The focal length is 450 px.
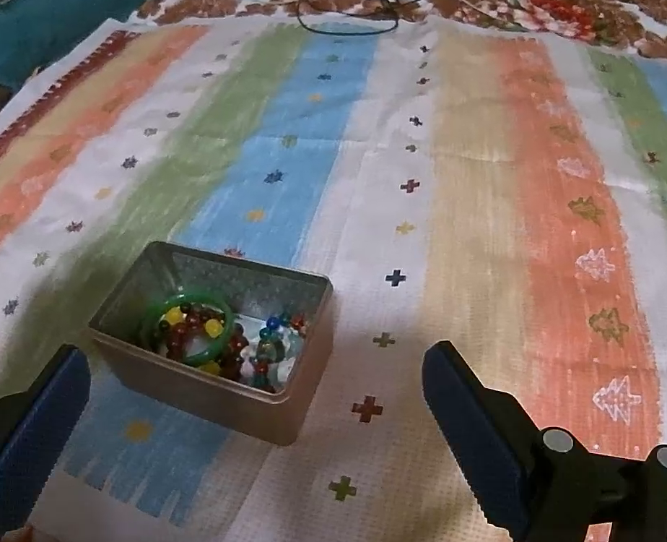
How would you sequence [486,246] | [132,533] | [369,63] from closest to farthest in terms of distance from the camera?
[132,533] < [486,246] < [369,63]

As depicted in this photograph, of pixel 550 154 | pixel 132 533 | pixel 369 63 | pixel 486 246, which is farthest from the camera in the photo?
pixel 369 63

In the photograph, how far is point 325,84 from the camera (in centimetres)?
57.9

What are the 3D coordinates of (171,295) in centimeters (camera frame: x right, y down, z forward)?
(-12.9, 2.1, 34.1)

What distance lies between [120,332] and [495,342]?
271 millimetres

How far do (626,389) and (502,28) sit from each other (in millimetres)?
689

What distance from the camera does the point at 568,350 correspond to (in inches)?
11.98

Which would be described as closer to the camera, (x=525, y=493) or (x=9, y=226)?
(x=525, y=493)

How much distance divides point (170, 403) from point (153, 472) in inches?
2.06

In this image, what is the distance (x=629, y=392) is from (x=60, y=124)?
0.781 m

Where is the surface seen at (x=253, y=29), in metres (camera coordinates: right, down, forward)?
(-0.139, -0.449, 0.735)

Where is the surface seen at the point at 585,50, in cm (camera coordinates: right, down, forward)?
(47.7, -37.6, 64.1)

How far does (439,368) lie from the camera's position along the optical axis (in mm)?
112

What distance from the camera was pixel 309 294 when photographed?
0.967 feet

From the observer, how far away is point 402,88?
0.556m

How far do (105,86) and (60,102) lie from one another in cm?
8.7

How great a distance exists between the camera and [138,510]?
0.225 m

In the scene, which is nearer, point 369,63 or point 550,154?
point 550,154

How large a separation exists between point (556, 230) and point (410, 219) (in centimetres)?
14.5

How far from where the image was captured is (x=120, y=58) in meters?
0.723

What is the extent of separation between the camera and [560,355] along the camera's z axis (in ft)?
0.990

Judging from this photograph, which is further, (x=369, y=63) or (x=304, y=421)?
(x=369, y=63)

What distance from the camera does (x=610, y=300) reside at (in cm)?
33.1
